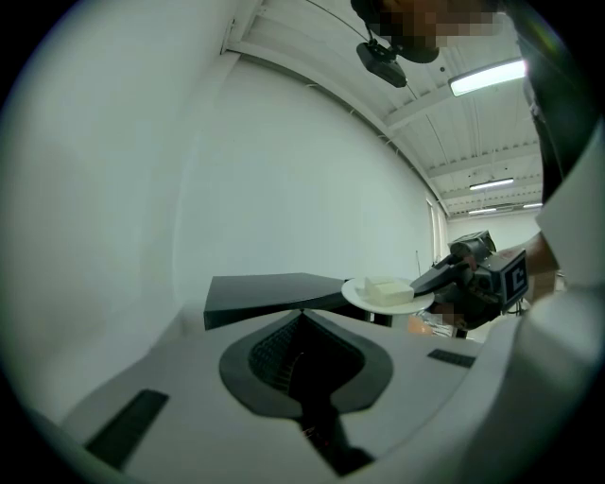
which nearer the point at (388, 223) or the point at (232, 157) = The point at (232, 157)
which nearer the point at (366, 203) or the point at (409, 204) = The point at (366, 203)
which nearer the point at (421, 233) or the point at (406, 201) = The point at (406, 201)
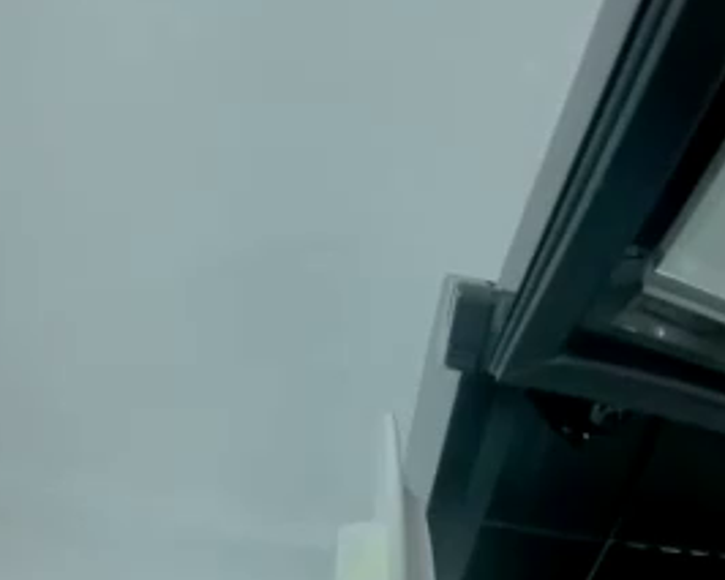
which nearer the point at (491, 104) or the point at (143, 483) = The point at (491, 104)
